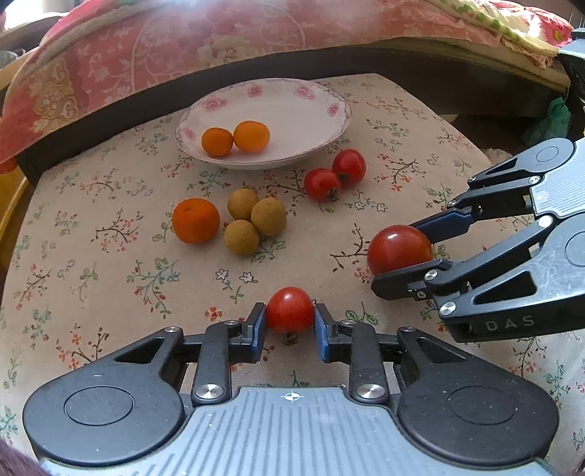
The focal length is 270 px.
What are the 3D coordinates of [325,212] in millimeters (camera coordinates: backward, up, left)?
(-220, 28, -27)

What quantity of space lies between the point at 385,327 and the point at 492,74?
28.37 inches

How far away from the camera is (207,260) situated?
197 mm

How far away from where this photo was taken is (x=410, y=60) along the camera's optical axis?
1.250 feet

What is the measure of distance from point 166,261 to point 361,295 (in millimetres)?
146

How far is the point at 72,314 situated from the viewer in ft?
0.545

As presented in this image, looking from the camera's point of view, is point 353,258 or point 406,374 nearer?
point 406,374

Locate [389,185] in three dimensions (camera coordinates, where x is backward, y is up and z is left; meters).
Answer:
(-0.236, 0.057, -0.090)

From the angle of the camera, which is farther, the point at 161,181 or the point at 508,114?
the point at 508,114

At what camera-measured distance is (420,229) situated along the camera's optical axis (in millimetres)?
169

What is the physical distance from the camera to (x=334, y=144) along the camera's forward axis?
272 millimetres

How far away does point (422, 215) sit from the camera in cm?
21.6

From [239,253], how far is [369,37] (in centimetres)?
40.7

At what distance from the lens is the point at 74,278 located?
18.5 centimetres

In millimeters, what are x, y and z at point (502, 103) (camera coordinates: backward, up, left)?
(-536, 419, -616)

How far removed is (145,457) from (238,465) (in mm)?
18

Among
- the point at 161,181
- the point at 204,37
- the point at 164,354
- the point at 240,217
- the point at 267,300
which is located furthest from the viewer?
the point at 204,37

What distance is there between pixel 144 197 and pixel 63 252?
0.104 metres

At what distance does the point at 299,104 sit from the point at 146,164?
194 millimetres

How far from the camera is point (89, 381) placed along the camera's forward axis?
0.169 ft

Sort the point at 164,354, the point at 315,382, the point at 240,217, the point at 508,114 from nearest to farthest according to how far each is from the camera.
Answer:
the point at 164,354 → the point at 315,382 → the point at 240,217 → the point at 508,114

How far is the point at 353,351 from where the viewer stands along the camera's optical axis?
85 millimetres

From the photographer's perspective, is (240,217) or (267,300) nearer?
(267,300)
